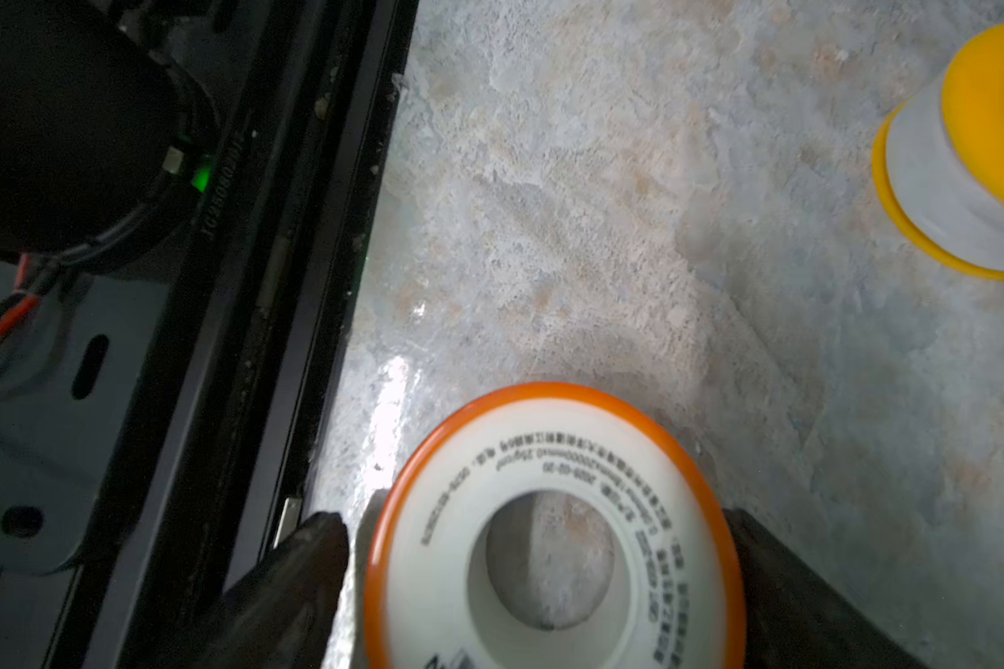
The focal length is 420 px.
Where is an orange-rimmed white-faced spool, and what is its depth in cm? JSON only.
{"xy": [538, 435], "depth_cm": 8.4}
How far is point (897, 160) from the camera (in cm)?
11.4
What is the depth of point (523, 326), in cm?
11.7
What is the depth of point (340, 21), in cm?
15.0
